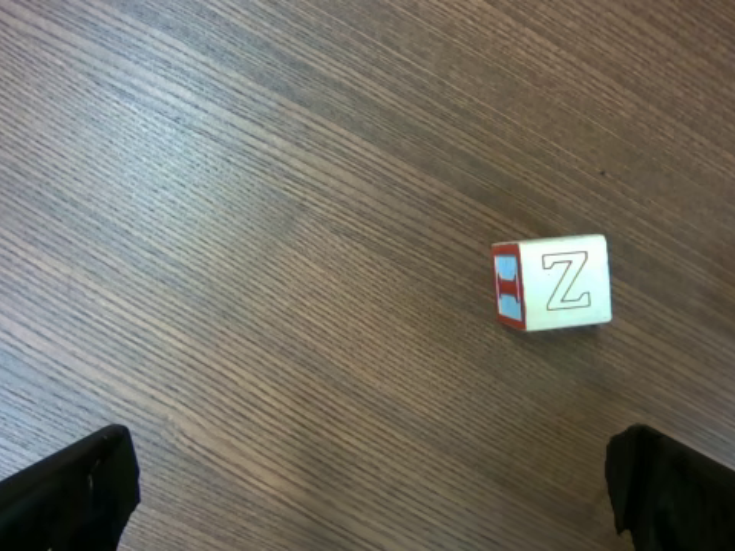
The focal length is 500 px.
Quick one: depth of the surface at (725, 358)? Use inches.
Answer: Looks like 7.8 inches.
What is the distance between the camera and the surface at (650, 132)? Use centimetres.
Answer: It's about 19.4 centimetres away.
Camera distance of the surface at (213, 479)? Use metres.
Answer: The camera is 0.188 metres from the surface at (213, 479).
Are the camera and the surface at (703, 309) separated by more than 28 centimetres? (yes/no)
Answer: No.
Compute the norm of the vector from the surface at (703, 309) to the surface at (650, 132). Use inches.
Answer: The distance is about 3.0 inches.
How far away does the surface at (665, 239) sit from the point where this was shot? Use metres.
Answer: The surface at (665, 239) sits about 0.195 metres away.
